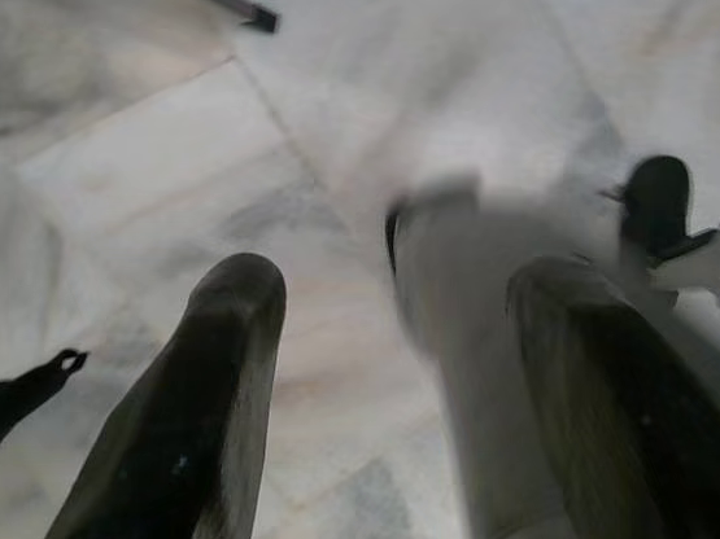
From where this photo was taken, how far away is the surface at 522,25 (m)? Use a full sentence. In camera coordinates, the surface at 522,25 has a depth of 0.56 m.
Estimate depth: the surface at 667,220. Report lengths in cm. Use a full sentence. The distance between the lens and the surface at 667,220 is 59 cm.
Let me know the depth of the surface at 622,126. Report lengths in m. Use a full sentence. Along the camera's viewing axis, the surface at 622,126 is 0.58 m out.
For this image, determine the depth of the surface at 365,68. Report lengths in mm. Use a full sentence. The range from the camera to the surface at 365,68 is 574 mm.
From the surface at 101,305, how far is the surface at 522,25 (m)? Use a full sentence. A straight line from the surface at 101,305 to the surface at 522,25 would be 0.59 m long.
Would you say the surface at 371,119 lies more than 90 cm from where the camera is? No.
